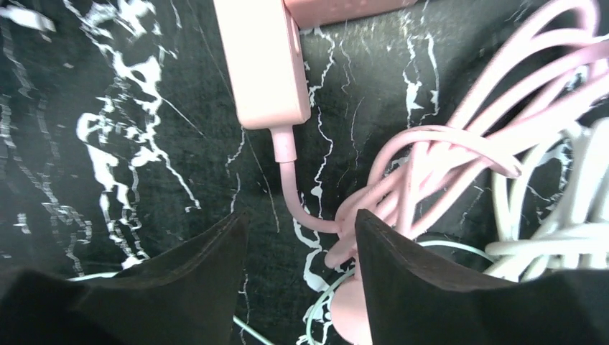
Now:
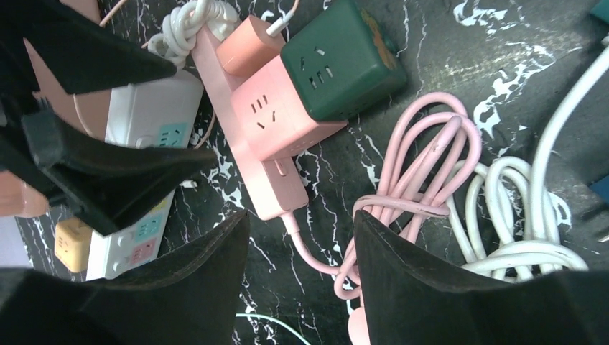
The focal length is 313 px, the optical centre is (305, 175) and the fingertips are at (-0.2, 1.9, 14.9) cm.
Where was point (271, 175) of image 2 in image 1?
[291, 44]
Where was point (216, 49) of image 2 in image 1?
out of view
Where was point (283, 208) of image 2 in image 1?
[298, 117]
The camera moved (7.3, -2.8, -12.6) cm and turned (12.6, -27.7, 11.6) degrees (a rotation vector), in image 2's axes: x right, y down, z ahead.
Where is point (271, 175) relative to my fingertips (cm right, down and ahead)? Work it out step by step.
In image 1: (291, 44)
Lens distortion: small
Corrected for the turn = (291, 44) rotated by (-12.6, 27.7, -11.6) degrees = (426, 103)
Disparity in x = 426 - 271 = 155 px
Pixels from centre = 426 - 305 = 121 px
Depth = (focal length · move right - pixels from centre · move ahead) / disparity = (313 · 7.3 - 121 · (-12.6)) / 155 = (2284.9 - (-1524.6)) / 155 = 3809.5 / 155 = 24.6 cm
Right of the camera = (x - centre x) · depth / focal length = (271 - 305) · 24.6 / 313 = -2.7 cm
Down from the camera = (y - centre y) · depth / focal length = (175 - 175) · 24.6 / 313 = 0.0 cm
From the fingertips = (right, down, depth) - fingertips = (-2.7, 0.0, 24.6) - (-0.2, 1.9, 14.9) = (-2.5, -1.9, 9.7) cm
If I closed now, would that point be between the fingertips? no
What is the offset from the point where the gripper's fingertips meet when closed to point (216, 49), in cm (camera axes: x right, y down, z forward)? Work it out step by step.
In image 1: out of view, so can't triangulate
Depth ≈ 25.6 cm
Right of the camera = (x - centre x) · depth / focal length = (216 - 305) · 25.6 / 313 = -7.3 cm
Down from the camera = (y - centre y) · depth / focal length = (49 - 175) · 25.6 / 313 = -10.3 cm
From the fingertips = (right, down, depth) - fingertips = (-7.3, -10.3, 25.6) - (-0.2, 1.9, 14.9) = (-7.1, -12.2, 10.7) cm
If I closed now, would that point be between the fingertips? no
